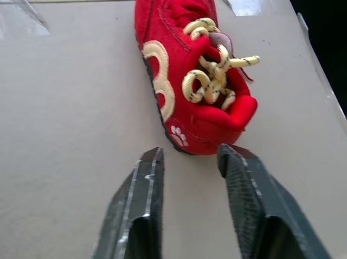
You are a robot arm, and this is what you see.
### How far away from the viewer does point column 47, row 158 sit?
I'd say 13.0 cm.

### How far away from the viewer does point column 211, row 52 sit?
I'd say 11.9 cm.

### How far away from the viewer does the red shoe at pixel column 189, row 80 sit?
I'd say 10.9 cm.

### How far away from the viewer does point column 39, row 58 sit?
I'd say 14.4 cm.

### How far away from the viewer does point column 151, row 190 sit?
I'd say 6.7 cm.

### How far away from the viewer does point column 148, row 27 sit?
I'd say 14.1 cm.

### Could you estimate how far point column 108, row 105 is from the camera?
Around 15.0 cm.

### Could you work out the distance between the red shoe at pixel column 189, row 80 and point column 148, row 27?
My estimate is 6.0 cm.

